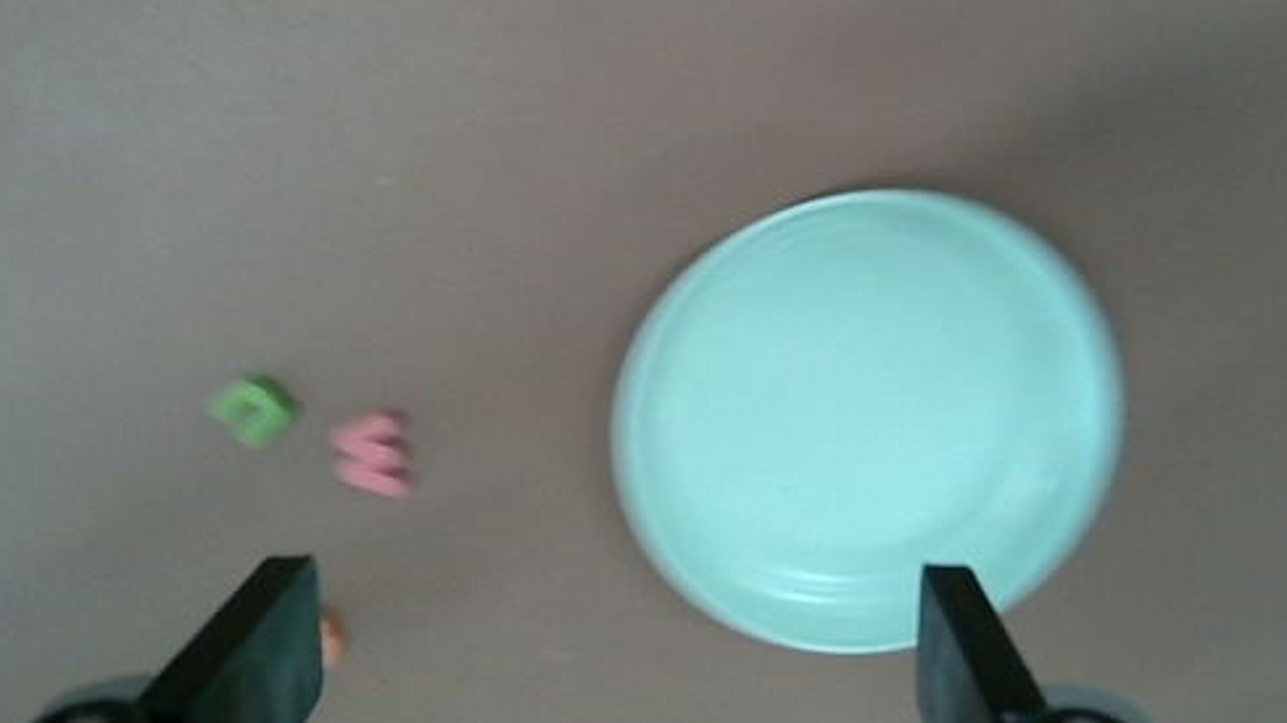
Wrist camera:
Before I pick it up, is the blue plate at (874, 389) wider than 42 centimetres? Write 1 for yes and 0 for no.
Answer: 0
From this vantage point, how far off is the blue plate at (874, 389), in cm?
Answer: The blue plate at (874, 389) sits about 42.4 centimetres away.
